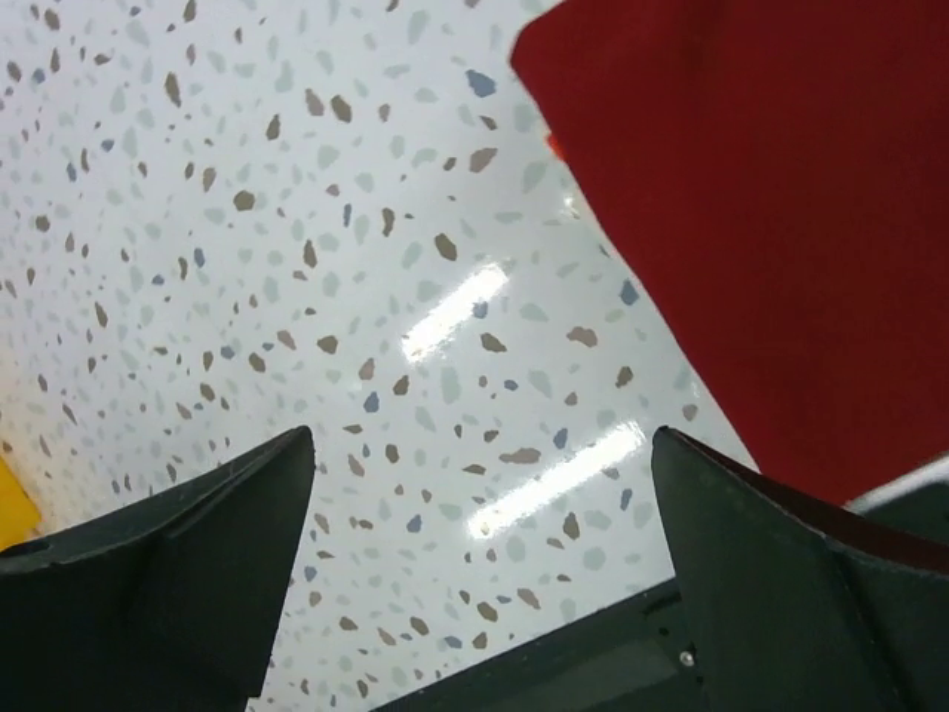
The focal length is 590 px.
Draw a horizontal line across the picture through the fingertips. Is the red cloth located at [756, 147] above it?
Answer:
Yes
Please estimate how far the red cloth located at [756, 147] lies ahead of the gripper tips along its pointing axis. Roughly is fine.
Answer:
Around 15 centimeters
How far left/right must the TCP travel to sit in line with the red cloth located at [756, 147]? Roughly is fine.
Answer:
12 centimeters to the right
